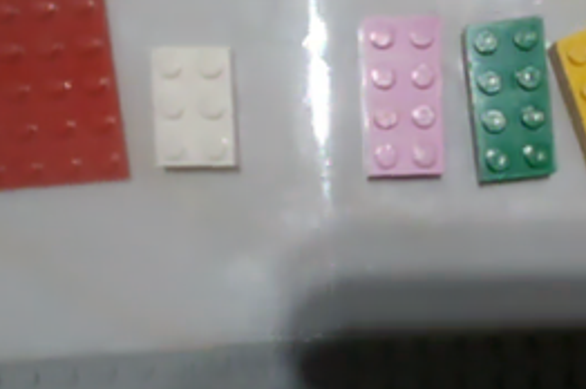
> In this picture, how far from the camera is the pink brick @ (403, 139)? Round it.
21 centimeters.
> Give the true size of the pink brick @ (403, 139) along its longest axis. Round it.
3 centimeters.
